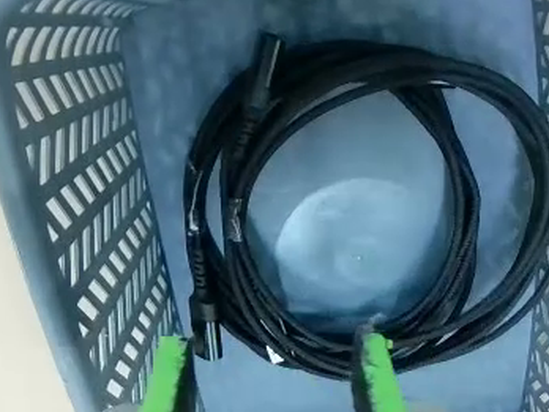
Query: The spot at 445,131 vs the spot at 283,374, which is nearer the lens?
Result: The spot at 445,131
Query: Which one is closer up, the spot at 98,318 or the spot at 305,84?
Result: The spot at 98,318
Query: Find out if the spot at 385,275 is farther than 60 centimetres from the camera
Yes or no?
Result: No
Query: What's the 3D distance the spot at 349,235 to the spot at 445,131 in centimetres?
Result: 7.4 centimetres
